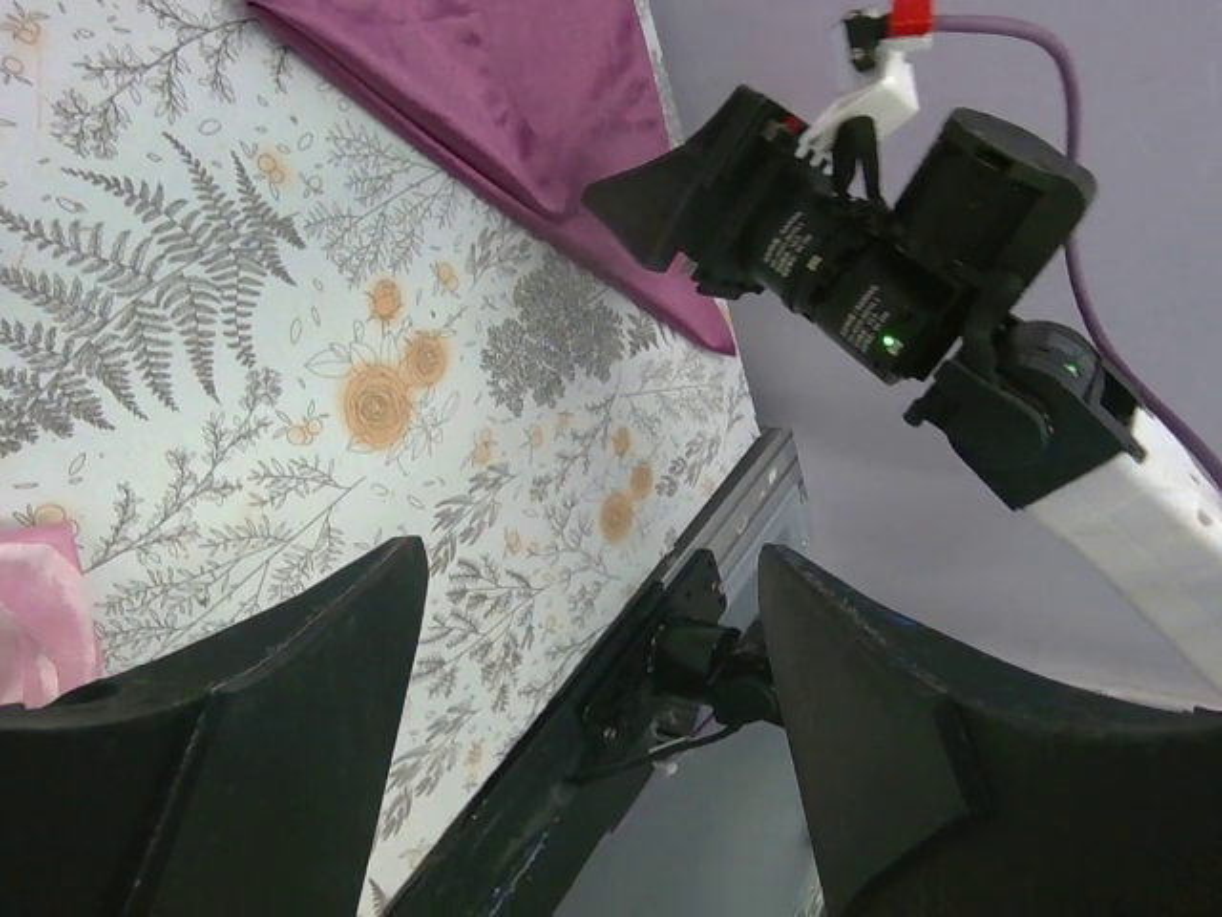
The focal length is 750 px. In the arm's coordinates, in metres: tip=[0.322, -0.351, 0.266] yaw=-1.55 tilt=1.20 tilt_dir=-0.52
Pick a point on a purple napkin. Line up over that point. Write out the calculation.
Purple napkin: pixel (527, 96)
Spot straight below the gripper: (110, 522)
Offset right in the picture ≈ 0.217 m
Offset up in the picture ≈ 0.262 m
Picture right, in the arm's axes = (cos(yaw), sin(yaw)) = (cos(-1.55), sin(-1.55)) = (0.021, -1.000)
Picture up, in the arm's axes = (-sin(yaw), cos(yaw)) = (1.000, 0.021)
Move = offset right · picture right + offset up · picture up = 0.217 · (0.021, -1.000) + 0.262 · (1.000, 0.021) = (0.267, -0.211) m
Goal = tip + move = (0.322, -0.351) + (0.267, -0.211) = (0.589, -0.562) m
Distance to move = √(0.267² + (-0.211)²) = 0.340 m
Lined up to begin with (within 0.02 m)? 0.340 ≥ 0.02, so no
